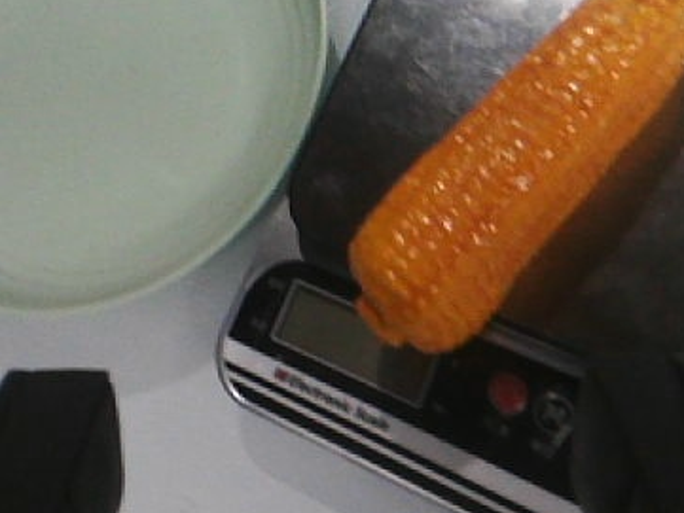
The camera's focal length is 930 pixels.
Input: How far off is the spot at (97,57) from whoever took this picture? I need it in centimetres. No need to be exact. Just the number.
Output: 38
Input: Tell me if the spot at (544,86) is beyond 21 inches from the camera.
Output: no
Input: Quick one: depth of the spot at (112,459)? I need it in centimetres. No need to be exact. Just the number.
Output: 11
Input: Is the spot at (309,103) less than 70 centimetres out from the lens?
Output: yes
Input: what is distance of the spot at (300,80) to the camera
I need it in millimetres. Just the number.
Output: 345
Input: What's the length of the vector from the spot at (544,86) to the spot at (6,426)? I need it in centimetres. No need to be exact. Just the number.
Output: 19
